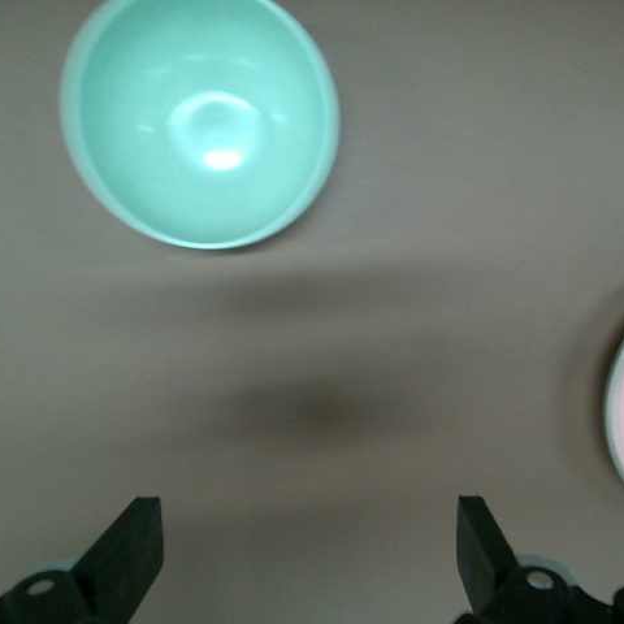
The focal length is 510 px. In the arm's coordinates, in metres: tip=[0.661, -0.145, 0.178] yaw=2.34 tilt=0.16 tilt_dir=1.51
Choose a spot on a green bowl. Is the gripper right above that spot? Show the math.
Green bowl: pixel (200, 103)
Spot straight below the gripper: (297, 355)
Offset right in the image ≈ -0.051 m
Offset up in the image ≈ 0.161 m
Image right, in the arm's axes = (cos(yaw), sin(yaw)) = (cos(2.34), sin(2.34)) = (-0.696, 0.718)
Image up, in the arm's axes = (-sin(yaw), cos(yaw)) = (-0.718, -0.696)
Move = offset right × image right + offset up × image up = -0.051 × (-0.696, 0.718) + 0.161 × (-0.718, -0.696) = (-0.080, -0.149) m
Goal = tip + move = (0.661, -0.145) + (-0.080, -0.149) = (0.581, -0.294) m
Length of the move = √((-0.080)² + (-0.149)²) = 0.169 m
Lined up (within 0.02 m)? 0.169 ≥ 0.02, so no
